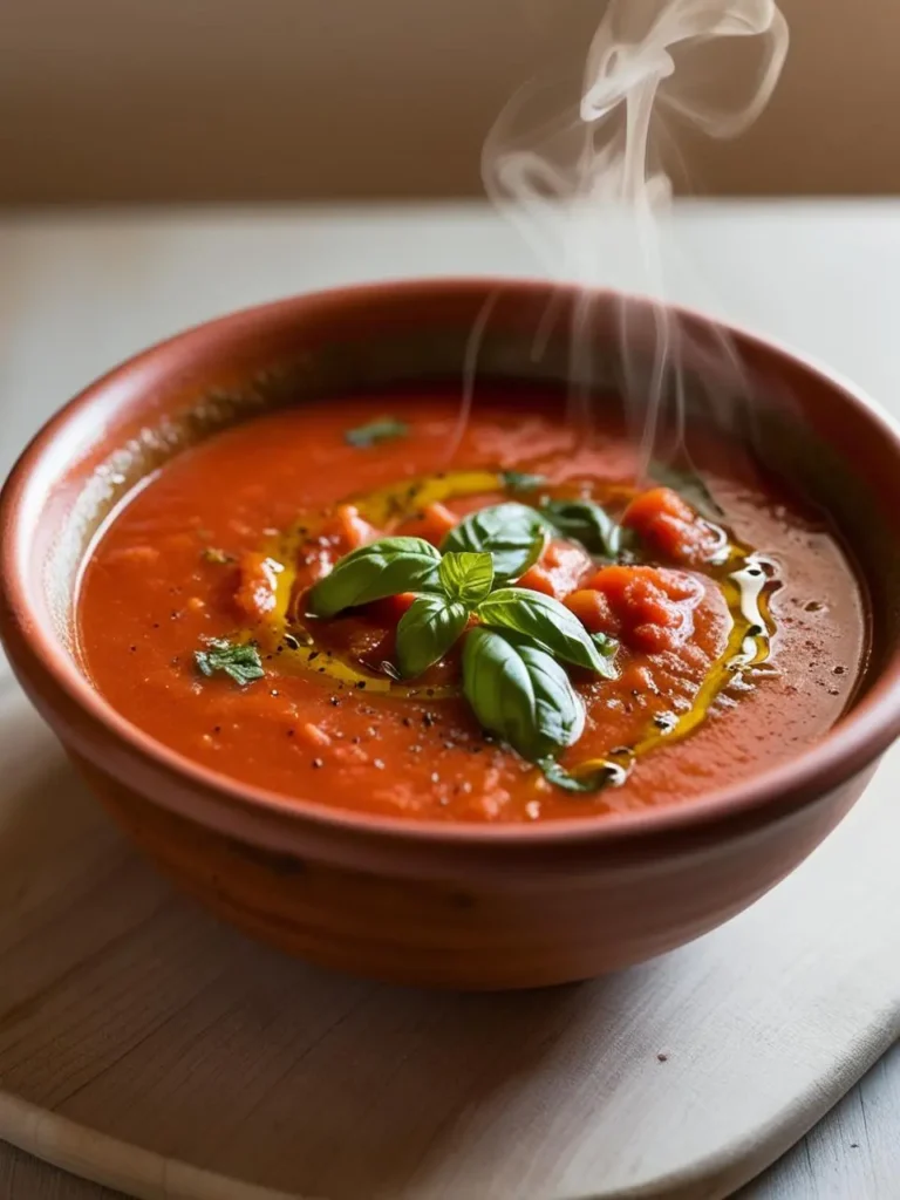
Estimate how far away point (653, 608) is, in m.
0.312
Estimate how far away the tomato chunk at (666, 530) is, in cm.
34.4
